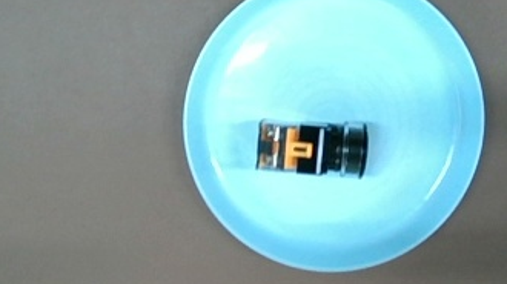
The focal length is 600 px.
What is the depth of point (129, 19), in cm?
37.9
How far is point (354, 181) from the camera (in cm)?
39.1
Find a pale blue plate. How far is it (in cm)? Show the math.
Location: (329, 45)
Opposite edges: (183, 121), (483, 121)
Apparent span = 483 - 183 = 300 px
Actual span ≈ 18.6 cm
Depth = focal length * actual span / apparent span = 600 * 18.6 / 300 = 37.2 cm
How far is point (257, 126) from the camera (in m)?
0.385
